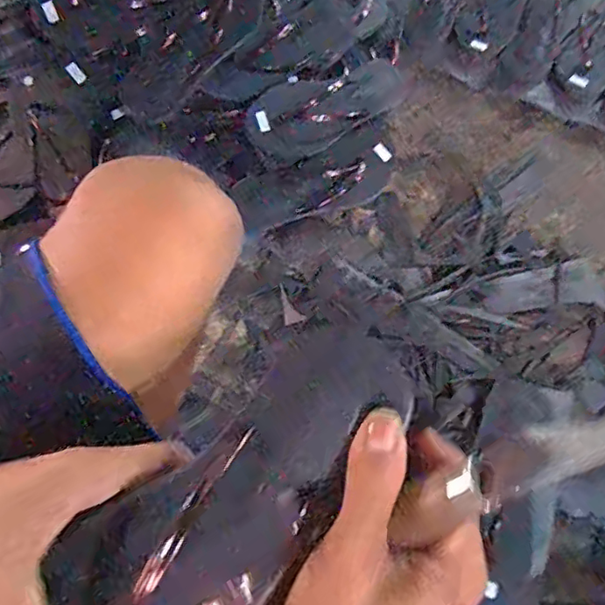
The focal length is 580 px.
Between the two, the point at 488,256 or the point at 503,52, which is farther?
the point at 503,52

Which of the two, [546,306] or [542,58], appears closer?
[546,306]

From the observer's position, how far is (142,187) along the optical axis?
1.198 feet

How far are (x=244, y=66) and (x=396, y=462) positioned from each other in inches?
22.66

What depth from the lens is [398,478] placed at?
0.882ft

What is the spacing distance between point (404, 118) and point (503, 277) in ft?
0.86

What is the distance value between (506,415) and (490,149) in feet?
1.18

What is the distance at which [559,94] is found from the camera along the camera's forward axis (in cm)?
77.4

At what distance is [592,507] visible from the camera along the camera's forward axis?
0.59 meters

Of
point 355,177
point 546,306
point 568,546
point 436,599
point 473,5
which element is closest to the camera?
point 436,599

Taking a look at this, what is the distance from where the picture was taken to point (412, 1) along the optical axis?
2.814ft

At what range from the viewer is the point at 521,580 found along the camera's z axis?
22.73 inches

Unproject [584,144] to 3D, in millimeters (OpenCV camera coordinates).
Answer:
(382, -214, 744)

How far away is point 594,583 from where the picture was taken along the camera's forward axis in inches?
21.88

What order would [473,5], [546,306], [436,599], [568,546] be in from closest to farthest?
[436,599], [568,546], [546,306], [473,5]

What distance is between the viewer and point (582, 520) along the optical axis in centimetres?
59.1

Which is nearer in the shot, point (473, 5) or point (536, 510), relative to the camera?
point (536, 510)

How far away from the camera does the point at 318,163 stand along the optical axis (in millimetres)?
740

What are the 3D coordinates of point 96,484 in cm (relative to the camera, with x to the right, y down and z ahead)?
(-9.7, 8.6, 29.0)

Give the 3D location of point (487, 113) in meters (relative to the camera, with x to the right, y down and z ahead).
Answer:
(0.260, -0.266, 0.779)

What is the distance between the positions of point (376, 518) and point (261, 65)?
0.60 meters

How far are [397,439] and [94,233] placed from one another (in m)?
0.22

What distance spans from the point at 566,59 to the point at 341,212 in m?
0.41
